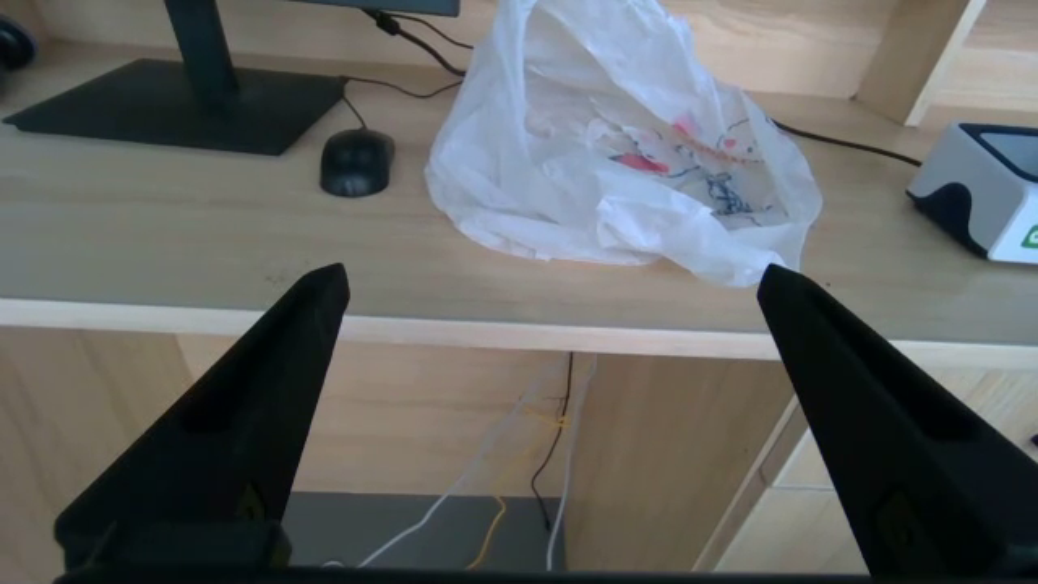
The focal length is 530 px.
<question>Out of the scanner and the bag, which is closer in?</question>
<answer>The scanner</answer>
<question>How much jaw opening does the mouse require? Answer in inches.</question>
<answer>2.0 inches</answer>
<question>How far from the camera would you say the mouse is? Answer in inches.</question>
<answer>15.4 inches</answer>
